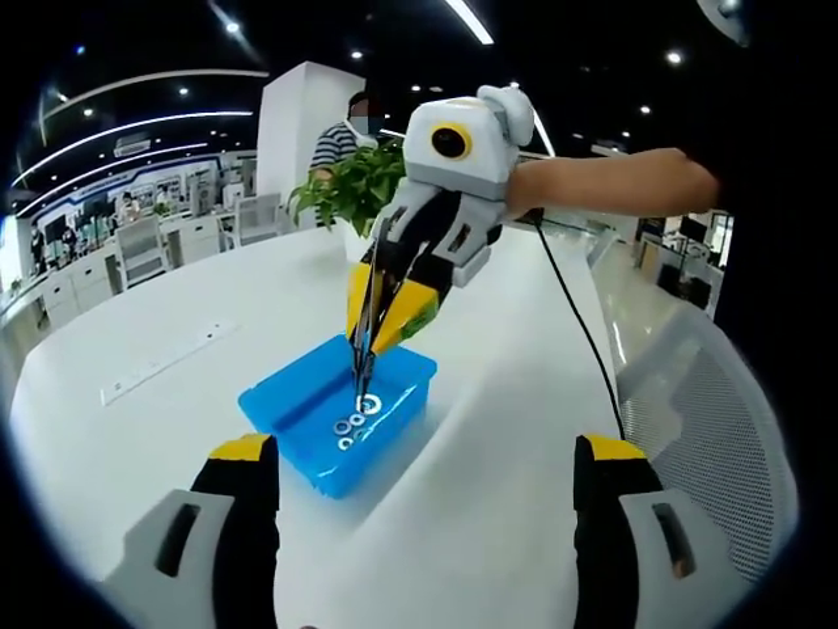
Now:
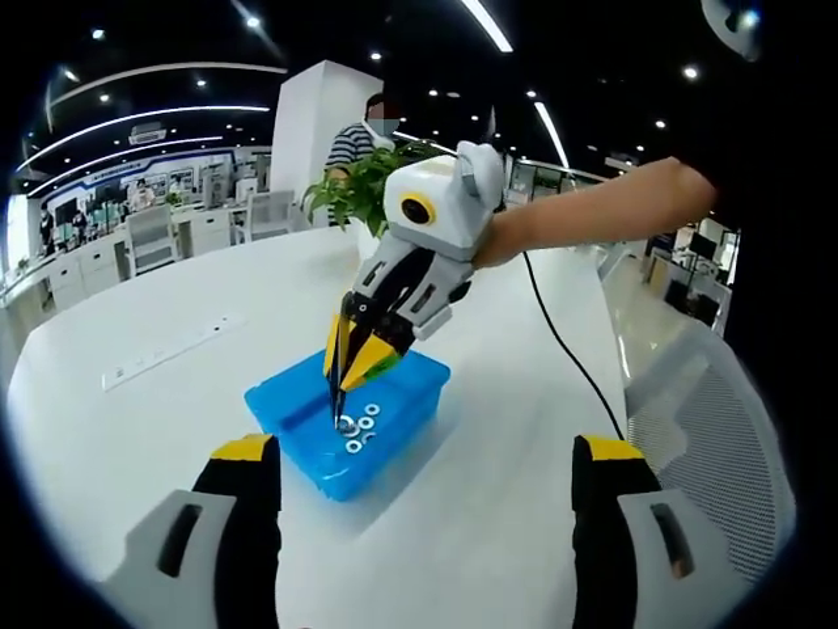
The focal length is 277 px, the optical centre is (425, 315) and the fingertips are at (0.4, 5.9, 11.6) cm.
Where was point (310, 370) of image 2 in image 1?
[305, 368]
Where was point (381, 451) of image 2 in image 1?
[373, 447]
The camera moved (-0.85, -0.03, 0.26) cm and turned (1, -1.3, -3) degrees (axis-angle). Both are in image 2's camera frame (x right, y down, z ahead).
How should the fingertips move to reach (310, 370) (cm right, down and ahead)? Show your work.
In image 1: (305, 368)
Lens distortion: small
Corrected for the turn = (305, 368) rotated by (-1, 1.3, 3) degrees = (309, 366)
Parallax in y = 366 - 370 = -4 px, too small to triangulate
Estimated depth ≈ 26.3 cm
Right of the camera ≈ -11.7 cm
Down from the camera ≈ 5.6 cm
Offset = (right, down, depth) - fingertips = (-11.7, 5.6, 26.3) - (0.4, 5.9, 11.6) = (-12.1, -0.3, 14.7) cm
If I closed now, would that point be between the fingertips? no
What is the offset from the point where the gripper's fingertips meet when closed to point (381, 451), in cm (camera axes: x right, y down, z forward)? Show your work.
In image 1: (373, 447)
Lens distortion: small
Corrected for the turn = (373, 447) rotated by (-1, 1.3, 3) degrees = (372, 450)
Parallax in x = 372 - 381 = -9 px, too small to triangulate
Estimated depth ≈ 20.2 cm
Right of the camera ≈ -3.5 cm
Down from the camera ≈ 10.9 cm
Offset = (right, down, depth) - fingertips = (-3.5, 10.9, 20.2) - (0.4, 5.9, 11.6) = (-3.9, 5.0, 8.6) cm
If I closed now, would that point be between the fingertips? no
